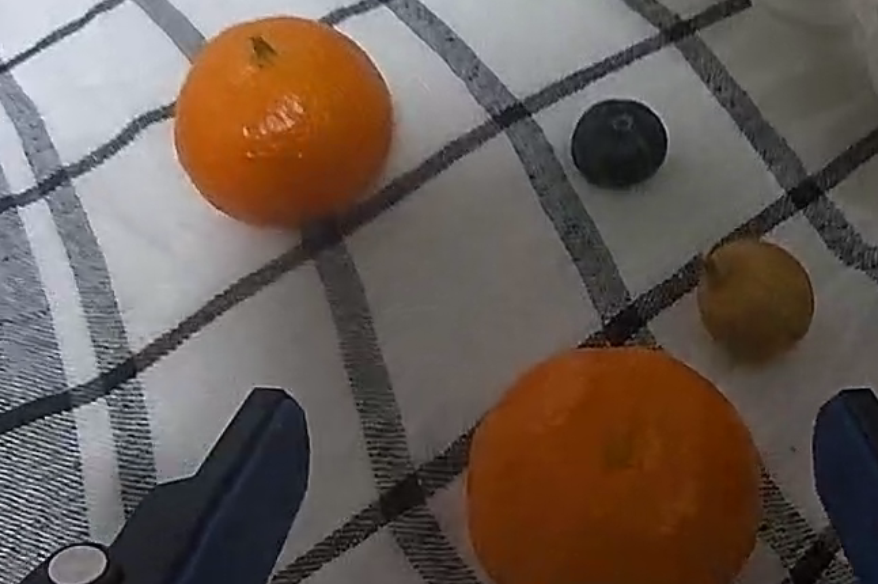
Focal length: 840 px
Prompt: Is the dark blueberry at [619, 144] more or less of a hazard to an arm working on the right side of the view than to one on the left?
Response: more

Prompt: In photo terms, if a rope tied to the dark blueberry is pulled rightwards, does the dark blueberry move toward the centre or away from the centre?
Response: away from the centre

